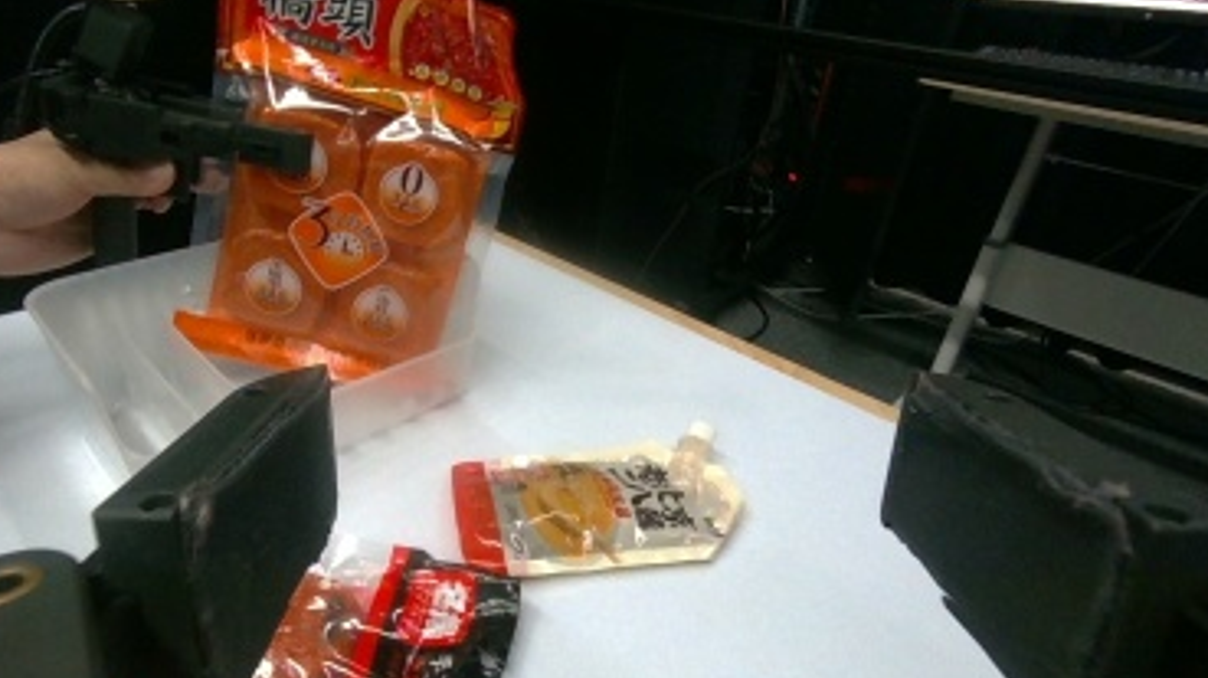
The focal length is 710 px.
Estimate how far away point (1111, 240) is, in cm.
151.3
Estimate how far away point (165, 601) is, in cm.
6.4
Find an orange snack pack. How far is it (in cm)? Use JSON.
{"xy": [368, 67], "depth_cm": 42.1}
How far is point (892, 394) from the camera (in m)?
1.711
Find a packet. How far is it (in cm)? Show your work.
Location: (584, 512)
Edge pixels: (455, 522), (742, 495)
Size in pixels = sqrt((742 - 455)^2 + (522 - 495)^2) = 288 px
Physical size: about 16.4 cm
Depth = focal length * physical size / size in pixels = 710 * 16.4 / 288 = 40.4 cm
